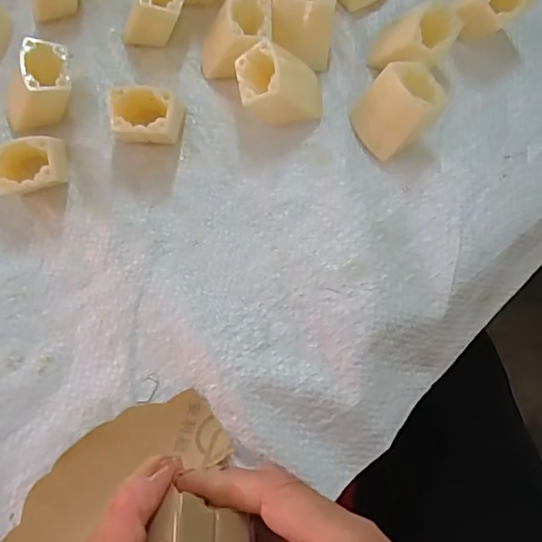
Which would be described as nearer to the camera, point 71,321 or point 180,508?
point 180,508

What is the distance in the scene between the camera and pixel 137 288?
0.283m

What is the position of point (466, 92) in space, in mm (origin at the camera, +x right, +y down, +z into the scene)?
(118, -108, 334)

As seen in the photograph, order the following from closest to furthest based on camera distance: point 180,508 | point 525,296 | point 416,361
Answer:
point 180,508 < point 416,361 < point 525,296

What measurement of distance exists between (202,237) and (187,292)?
3.3 cm

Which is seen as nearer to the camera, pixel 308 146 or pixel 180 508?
pixel 180 508

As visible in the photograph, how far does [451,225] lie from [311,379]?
0.378 feet

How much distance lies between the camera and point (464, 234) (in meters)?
0.298

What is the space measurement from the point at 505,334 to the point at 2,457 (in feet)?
2.993

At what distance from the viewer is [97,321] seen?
0.280 meters

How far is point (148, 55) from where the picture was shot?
343 millimetres

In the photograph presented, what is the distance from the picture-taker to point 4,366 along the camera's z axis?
269 millimetres

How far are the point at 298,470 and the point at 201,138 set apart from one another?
0.630ft

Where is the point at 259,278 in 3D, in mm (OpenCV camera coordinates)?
(-6, 4, 291)

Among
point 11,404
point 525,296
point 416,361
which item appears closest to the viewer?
point 11,404

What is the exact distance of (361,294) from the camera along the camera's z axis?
284 millimetres

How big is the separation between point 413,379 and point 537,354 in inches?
31.72

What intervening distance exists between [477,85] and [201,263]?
20.1cm

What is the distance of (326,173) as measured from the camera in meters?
0.309

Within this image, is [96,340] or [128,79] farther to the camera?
[128,79]

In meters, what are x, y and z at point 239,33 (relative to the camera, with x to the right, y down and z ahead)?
(-0.017, -0.133, 0.305)

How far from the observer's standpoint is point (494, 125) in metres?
0.325

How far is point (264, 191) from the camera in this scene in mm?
310
